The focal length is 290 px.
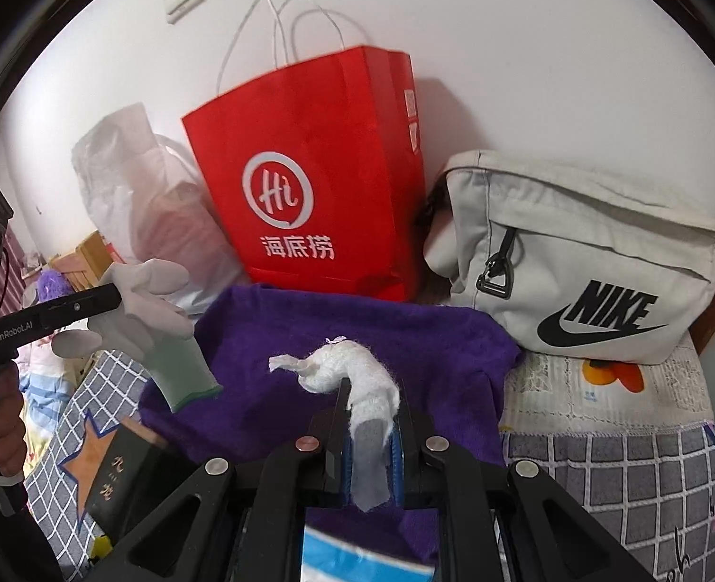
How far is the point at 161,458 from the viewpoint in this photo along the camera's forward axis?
0.176 metres

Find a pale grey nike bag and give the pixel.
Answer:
(580, 255)

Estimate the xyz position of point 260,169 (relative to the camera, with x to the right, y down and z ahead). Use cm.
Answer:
(-9.6, -12.0, 25.9)

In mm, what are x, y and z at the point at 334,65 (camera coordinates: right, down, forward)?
(-20, -175, 176)

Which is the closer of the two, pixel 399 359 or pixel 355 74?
pixel 355 74

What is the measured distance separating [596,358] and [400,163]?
0.269m

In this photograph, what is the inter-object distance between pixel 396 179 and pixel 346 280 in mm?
120

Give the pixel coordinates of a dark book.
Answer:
(115, 474)

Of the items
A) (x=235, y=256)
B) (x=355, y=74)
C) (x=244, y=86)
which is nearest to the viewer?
(x=355, y=74)

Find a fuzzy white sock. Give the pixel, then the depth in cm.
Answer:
(352, 369), 11.3 cm

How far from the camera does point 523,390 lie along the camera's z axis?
0.733ft

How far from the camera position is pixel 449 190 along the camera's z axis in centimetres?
23.5

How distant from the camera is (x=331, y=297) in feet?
1.037

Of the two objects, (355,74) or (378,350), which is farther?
(378,350)

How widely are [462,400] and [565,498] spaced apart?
172mm

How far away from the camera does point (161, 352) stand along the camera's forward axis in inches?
7.28

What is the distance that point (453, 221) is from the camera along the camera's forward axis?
27.0 centimetres

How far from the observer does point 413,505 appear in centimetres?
5.9

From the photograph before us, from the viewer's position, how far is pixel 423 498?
0.058m

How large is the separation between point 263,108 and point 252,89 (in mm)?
25
